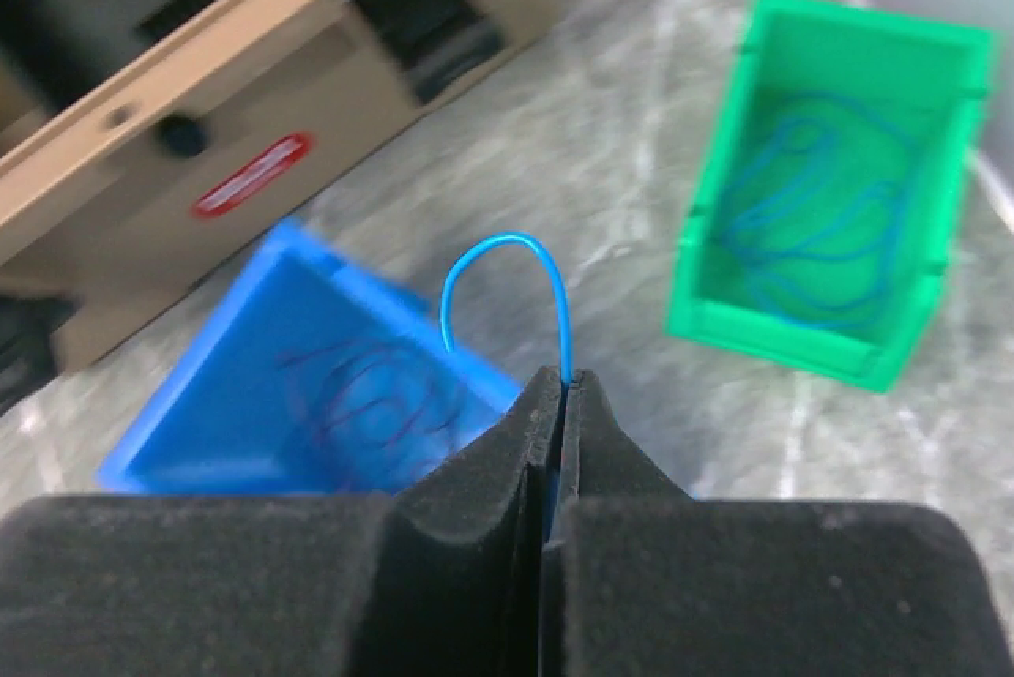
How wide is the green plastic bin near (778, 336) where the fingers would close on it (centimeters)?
12.0 cm
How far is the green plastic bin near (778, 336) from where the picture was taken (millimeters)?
352 mm
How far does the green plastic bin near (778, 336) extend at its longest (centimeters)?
18.3 cm
